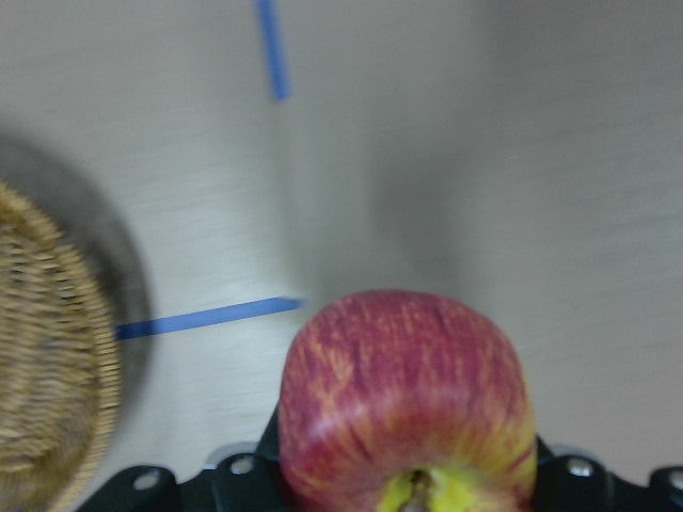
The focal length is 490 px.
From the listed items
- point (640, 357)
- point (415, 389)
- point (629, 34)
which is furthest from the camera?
point (640, 357)

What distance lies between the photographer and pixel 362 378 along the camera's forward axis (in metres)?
0.10

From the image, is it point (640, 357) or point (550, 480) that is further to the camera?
point (640, 357)

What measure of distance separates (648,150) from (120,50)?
11.77 inches

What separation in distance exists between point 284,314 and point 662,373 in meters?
0.23

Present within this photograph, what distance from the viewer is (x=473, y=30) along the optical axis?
0.27 metres

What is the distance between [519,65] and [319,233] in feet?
0.47

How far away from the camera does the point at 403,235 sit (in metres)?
0.29

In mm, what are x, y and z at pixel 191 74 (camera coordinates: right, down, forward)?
(-85, -99, 271)

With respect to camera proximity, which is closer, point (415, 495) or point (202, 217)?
point (415, 495)

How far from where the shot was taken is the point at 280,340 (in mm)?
301

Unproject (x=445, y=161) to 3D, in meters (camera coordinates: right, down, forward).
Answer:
(0.056, -0.053, 0.280)

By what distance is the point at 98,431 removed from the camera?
0.28m

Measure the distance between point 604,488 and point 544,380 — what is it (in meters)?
0.21

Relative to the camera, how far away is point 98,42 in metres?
0.27

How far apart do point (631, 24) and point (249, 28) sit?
20.6 cm

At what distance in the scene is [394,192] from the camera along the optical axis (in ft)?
0.93

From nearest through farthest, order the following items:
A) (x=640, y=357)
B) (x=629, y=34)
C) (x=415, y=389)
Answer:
1. (x=415, y=389)
2. (x=629, y=34)
3. (x=640, y=357)

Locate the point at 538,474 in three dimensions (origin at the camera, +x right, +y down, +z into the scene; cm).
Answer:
(4.5, 5.2, 11.6)

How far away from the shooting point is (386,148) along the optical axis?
0.28 metres

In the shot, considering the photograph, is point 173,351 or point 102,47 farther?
point 173,351

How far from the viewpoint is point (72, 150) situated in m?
0.28

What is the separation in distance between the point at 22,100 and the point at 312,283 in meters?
0.19
